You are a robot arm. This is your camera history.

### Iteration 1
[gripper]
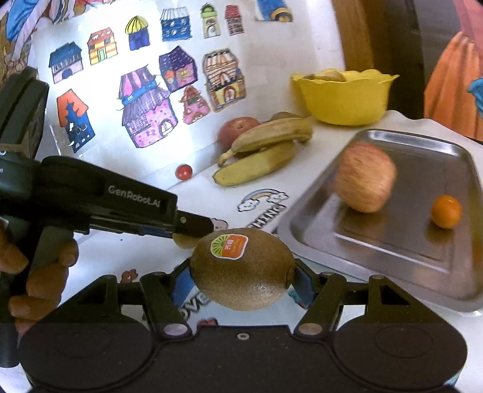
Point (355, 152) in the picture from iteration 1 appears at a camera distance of 19 cm.
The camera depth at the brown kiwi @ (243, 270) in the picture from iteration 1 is 11 cm.

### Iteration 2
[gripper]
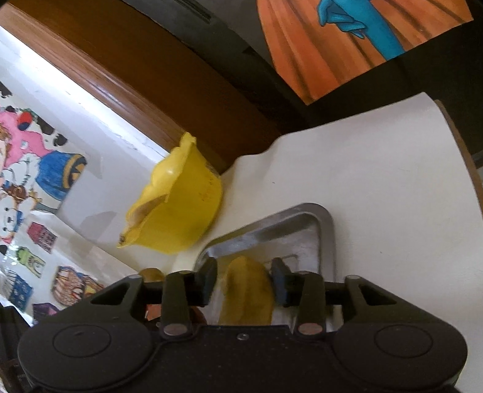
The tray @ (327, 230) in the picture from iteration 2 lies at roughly 18 cm from the camera.

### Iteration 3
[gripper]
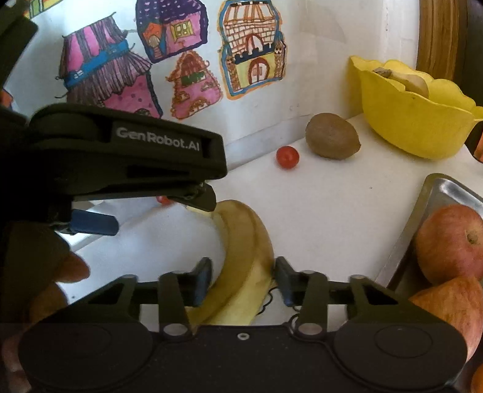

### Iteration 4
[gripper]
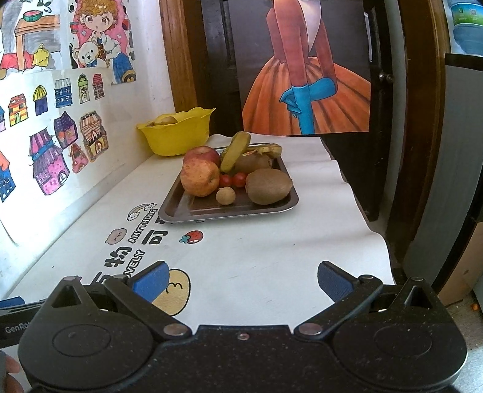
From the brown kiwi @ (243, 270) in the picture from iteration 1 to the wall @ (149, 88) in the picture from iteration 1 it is 29 cm.
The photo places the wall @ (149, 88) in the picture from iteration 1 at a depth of 29 cm.
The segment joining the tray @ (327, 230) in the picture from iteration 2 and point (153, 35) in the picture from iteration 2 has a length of 52 cm.
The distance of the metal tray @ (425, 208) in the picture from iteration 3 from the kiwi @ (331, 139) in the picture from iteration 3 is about 13 cm.
